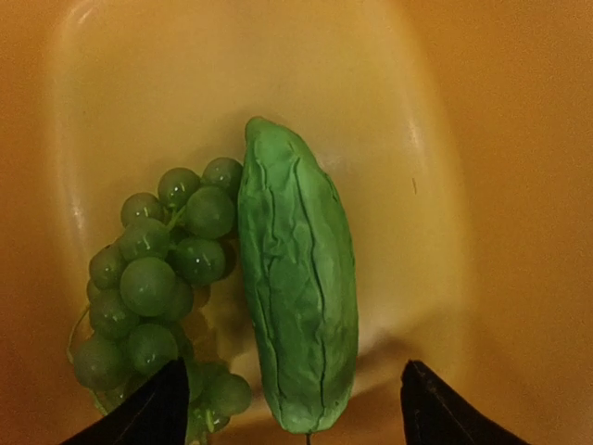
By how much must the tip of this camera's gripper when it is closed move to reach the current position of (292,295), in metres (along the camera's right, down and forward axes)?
(-0.001, -0.028, 0.003)

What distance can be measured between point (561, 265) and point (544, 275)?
0.010m

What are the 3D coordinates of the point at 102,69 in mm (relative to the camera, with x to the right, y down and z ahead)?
(-97, -75, 127)

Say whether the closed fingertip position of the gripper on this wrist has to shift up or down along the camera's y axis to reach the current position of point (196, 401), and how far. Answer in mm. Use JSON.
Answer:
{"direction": "down", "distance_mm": 19}

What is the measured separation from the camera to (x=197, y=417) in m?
0.102

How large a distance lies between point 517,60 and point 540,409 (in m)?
0.128

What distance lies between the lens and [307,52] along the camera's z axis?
0.431ft

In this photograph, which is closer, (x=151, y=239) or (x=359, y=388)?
(x=151, y=239)

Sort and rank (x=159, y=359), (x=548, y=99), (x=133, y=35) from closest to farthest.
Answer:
(x=548, y=99)
(x=159, y=359)
(x=133, y=35)

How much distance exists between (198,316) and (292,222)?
0.071 m

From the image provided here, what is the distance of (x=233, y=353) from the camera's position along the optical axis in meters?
0.135

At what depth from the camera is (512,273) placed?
10.3cm

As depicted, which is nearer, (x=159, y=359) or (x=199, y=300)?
(x=159, y=359)

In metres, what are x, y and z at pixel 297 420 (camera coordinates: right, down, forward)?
(0.002, 0.076, 0.103)

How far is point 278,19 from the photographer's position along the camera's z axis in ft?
0.428

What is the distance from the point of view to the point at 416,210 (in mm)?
136

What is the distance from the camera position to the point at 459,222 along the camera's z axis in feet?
0.425

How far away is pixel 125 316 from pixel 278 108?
0.335 feet

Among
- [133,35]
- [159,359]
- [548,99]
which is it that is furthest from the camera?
[133,35]

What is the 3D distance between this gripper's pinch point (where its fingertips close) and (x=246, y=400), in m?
0.032

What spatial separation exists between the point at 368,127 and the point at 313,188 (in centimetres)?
5.4

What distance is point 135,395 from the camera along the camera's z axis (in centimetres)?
6.7

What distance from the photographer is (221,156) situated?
132 millimetres

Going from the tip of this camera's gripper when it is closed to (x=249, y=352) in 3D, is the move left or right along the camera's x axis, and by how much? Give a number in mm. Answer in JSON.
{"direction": "left", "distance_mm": 21}

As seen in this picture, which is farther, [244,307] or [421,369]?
[244,307]

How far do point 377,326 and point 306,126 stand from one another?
0.096 metres

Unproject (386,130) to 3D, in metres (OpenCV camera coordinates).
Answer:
(0.042, -0.040, 0.134)
